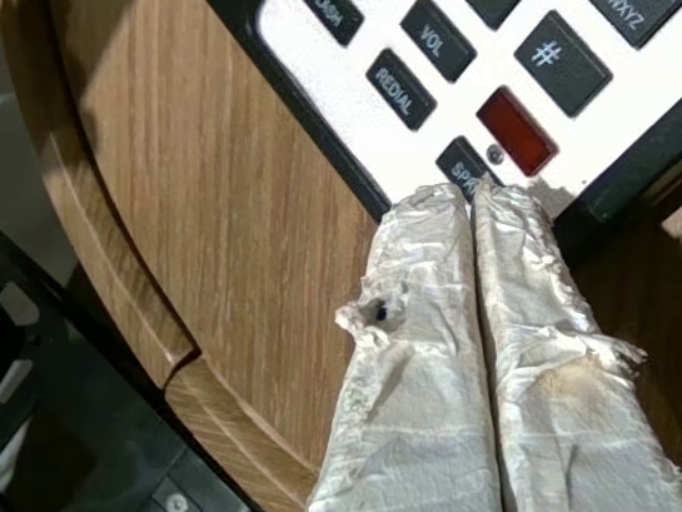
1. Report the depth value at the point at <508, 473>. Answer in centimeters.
About 7.7 cm
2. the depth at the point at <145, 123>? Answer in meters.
About 0.244 m
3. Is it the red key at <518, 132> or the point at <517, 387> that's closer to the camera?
The point at <517, 387>
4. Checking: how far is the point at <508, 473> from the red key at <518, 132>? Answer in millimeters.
About 74 mm
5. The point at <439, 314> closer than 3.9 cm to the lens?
No
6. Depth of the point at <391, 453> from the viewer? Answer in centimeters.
About 7.8 cm
